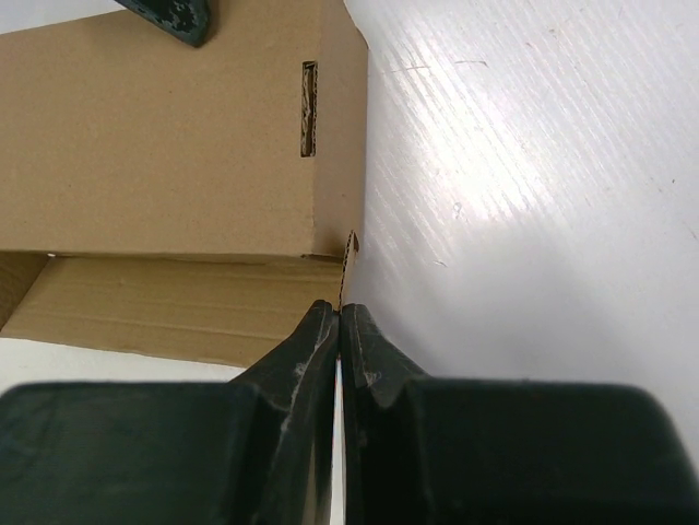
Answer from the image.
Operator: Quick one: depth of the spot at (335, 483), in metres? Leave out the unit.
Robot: 0.205
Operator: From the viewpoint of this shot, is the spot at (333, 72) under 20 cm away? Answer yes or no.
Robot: yes
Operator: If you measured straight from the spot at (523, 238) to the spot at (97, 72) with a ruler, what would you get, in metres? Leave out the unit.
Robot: 0.177
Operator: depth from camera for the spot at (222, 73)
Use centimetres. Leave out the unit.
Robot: 14.8
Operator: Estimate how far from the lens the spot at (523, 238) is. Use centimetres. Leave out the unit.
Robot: 17.5
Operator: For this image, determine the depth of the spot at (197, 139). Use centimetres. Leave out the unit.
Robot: 15.0
